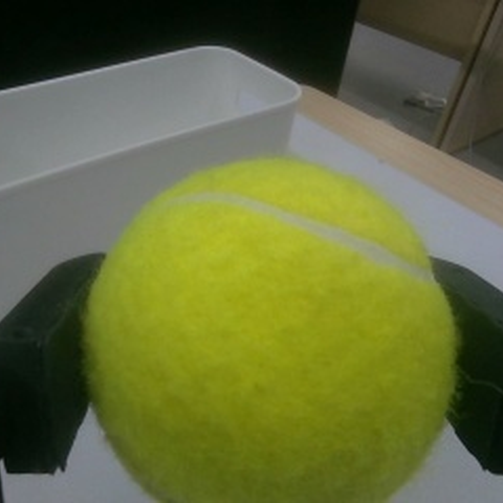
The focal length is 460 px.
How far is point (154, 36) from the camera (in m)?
1.249
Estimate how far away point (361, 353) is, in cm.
6.3
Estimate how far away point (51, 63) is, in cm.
113.9
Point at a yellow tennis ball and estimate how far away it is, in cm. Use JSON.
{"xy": [269, 338], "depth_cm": 6.1}
